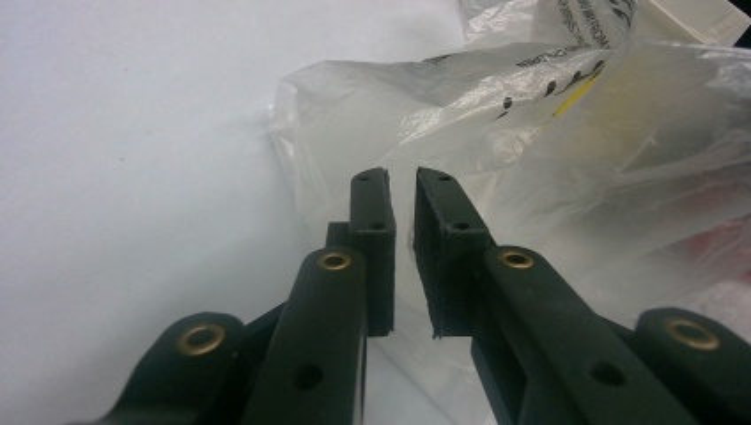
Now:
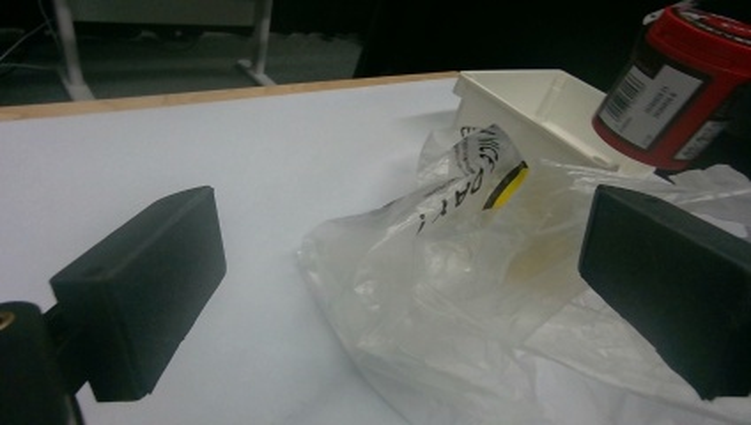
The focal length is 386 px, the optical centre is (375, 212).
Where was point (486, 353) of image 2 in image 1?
hidden
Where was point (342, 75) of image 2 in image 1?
out of view
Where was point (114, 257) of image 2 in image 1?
on the gripper
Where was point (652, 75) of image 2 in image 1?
moved
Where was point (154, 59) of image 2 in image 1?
out of view
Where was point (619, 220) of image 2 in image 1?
on the gripper
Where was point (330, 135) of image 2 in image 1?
out of view
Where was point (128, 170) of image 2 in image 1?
out of view
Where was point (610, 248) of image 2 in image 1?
on the gripper
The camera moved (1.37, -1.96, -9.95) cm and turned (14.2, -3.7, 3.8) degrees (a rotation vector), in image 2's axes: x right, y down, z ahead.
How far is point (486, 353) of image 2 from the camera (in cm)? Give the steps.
In image 1: hidden, so can't triangulate
Estimated depth ≈ 20.5 cm
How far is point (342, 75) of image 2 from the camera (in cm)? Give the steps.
In image 1: out of view, so can't triangulate
Estimated depth ≈ 225.5 cm
